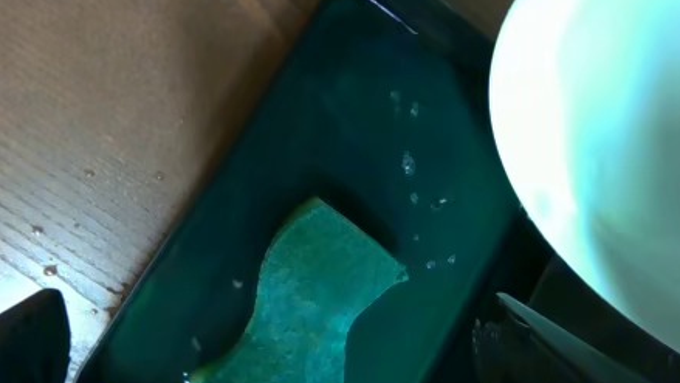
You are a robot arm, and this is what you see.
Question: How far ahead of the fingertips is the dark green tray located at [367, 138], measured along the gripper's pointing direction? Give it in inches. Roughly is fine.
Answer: About 8 inches along the axis.

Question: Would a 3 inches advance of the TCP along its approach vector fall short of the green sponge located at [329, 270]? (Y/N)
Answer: Y

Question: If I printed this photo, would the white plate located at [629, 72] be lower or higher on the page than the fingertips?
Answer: The white plate located at [629, 72] is higher in the photo.

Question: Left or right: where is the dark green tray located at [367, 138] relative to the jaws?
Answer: The answer is right.

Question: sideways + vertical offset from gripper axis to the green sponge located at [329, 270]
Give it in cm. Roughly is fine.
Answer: The in-plane displacement from the gripper axis to the green sponge located at [329, 270] amounts to 3 centimetres to the right and 10 centimetres down.

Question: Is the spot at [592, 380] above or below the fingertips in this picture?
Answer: The spot at [592, 380] appears below the fingertips in the picture.

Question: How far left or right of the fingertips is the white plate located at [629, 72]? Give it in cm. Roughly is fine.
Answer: Around 12 centimetres to the right.

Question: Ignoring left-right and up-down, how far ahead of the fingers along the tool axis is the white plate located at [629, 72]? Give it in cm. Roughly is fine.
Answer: Around 10 centimetres to go.

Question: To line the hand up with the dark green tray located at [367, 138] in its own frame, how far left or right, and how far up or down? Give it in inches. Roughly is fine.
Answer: The gripper should go 2 inches to the right and 2 inches down.

